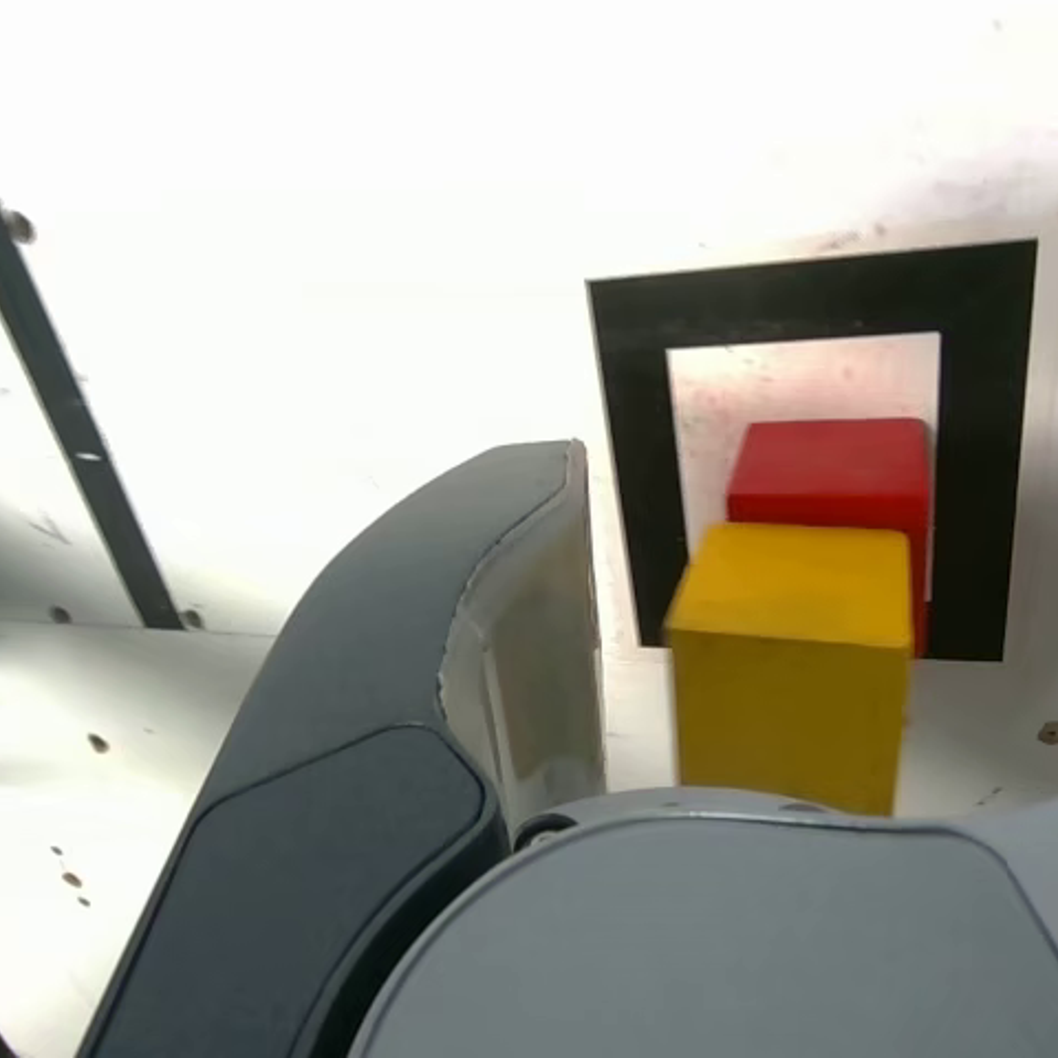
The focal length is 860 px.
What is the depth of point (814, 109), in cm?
17.6
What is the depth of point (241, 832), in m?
0.07
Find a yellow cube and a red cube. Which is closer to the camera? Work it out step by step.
Yellow cube: pixel (792, 616), depth ≈ 15.2 cm
Red cube: pixel (845, 472), depth ≈ 18.0 cm
Depths: 15.2 < 18.0
Answer: yellow cube
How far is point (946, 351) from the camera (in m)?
0.19
